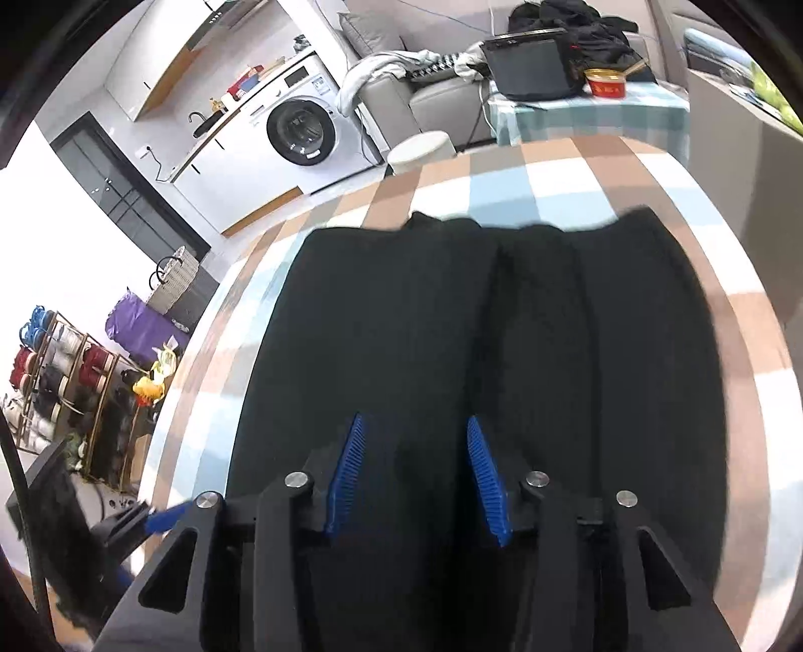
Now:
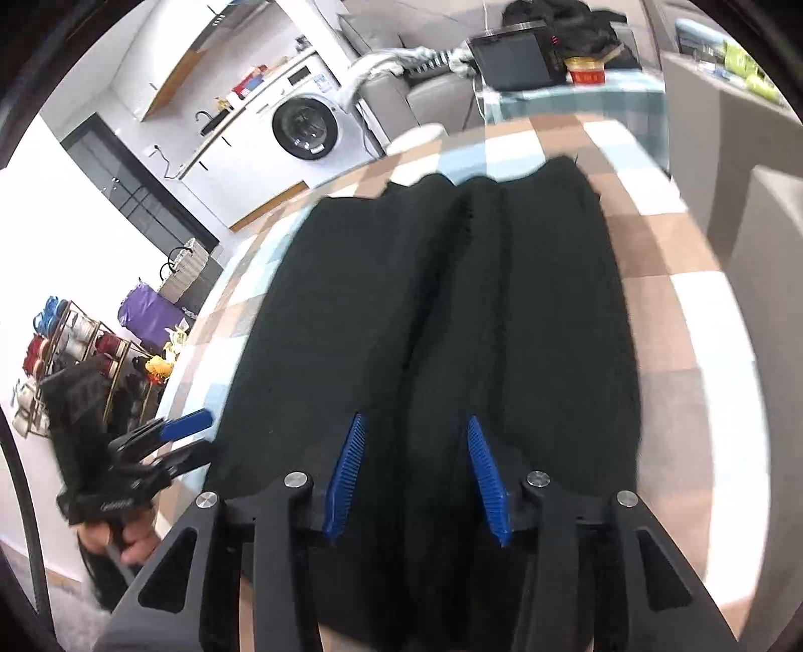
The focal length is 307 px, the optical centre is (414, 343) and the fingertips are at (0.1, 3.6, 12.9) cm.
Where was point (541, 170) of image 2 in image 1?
[618, 225]
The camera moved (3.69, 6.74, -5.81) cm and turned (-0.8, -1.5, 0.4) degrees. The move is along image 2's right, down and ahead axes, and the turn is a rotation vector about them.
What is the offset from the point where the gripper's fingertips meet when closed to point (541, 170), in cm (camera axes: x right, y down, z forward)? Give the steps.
In image 1: (618, 225)
Lens distortion: too large to triangulate
Depth by eye ~ 22.4 cm
Right of the camera ~ 11.3 cm
Down from the camera ~ -15.4 cm
Offset = (right, down, depth) - fingertips = (11.3, -15.4, 22.4) - (0.1, 3.6, 12.9) = (11.2, -19.0, 9.5) cm
Would closing now pinch that exact spot? no
